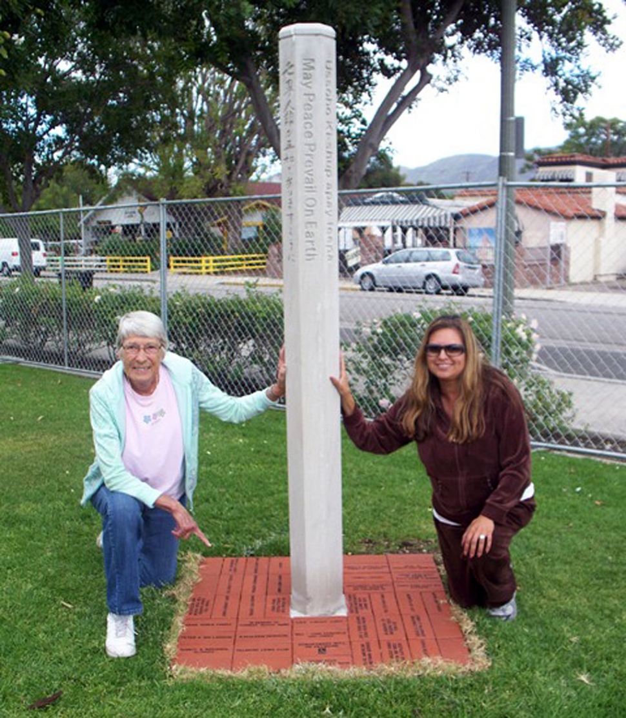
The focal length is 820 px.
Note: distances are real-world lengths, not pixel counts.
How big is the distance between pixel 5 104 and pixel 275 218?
746 cm

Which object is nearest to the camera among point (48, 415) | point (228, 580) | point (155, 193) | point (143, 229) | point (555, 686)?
point (555, 686)

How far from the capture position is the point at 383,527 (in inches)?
183

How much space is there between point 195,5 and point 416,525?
5.60 metres

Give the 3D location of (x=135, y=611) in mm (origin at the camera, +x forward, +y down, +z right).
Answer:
(3291, 1010, -710)

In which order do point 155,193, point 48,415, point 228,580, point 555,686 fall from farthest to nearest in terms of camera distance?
point 155,193
point 48,415
point 228,580
point 555,686

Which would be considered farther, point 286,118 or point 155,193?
point 155,193

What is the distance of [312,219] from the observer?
330 centimetres

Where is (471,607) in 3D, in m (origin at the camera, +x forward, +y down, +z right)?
(3.62, 1.09, 0.70)

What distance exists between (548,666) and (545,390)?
333cm

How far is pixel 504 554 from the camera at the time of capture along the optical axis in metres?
3.37

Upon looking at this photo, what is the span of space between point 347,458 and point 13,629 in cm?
289

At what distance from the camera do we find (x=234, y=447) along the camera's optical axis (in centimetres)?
621

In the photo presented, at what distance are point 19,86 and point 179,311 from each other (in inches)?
211

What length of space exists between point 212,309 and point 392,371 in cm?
209

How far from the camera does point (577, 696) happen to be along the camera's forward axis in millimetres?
2936

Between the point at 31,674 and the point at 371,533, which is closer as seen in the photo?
the point at 31,674

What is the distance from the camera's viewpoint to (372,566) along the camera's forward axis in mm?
4109

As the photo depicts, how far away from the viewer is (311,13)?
8.08 meters

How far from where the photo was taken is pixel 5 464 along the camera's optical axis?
580 centimetres

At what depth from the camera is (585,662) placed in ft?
10.4

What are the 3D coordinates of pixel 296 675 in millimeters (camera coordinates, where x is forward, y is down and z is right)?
(3082, 1185, -62)

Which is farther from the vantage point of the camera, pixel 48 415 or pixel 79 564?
pixel 48 415
